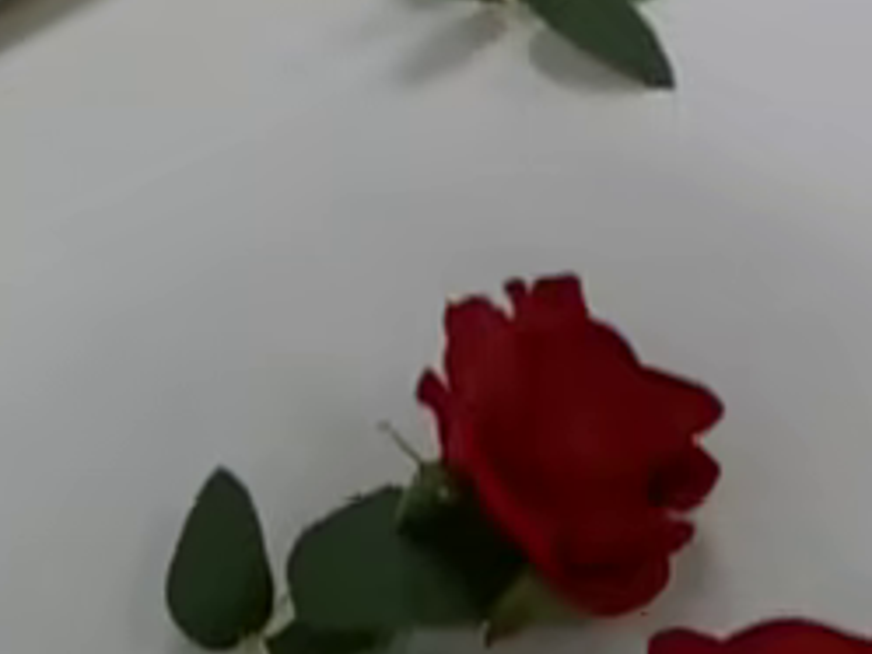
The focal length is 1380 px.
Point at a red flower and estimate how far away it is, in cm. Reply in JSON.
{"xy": [600, 473], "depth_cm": 34.3}
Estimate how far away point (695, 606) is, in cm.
37.2
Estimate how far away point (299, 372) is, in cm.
46.5
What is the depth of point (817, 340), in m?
0.432
